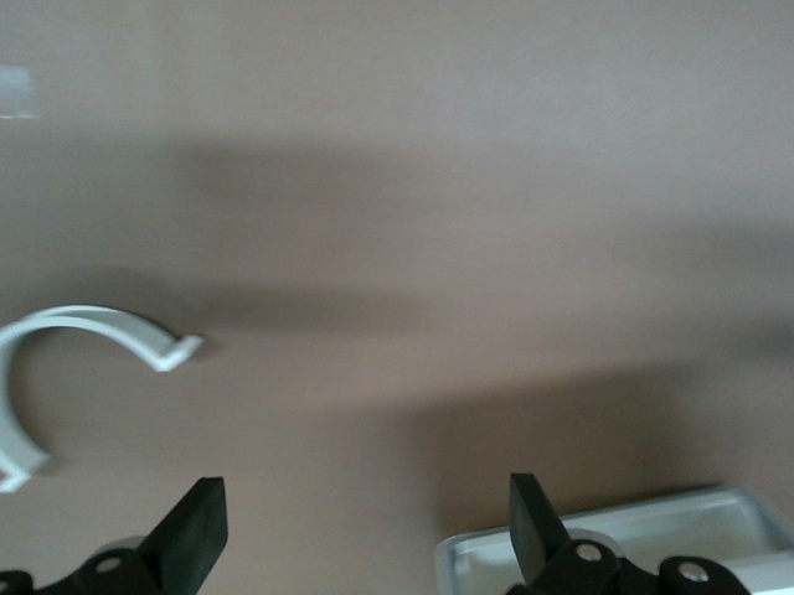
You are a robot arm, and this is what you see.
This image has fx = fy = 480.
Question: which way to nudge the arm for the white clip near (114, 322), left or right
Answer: left

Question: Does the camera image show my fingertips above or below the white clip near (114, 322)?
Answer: below

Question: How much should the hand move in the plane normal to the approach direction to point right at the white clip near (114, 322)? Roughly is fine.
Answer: left: 20 cm and up: 3 cm

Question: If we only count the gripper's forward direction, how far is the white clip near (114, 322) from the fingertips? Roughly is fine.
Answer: 18 cm

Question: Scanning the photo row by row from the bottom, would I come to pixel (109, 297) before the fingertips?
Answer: no

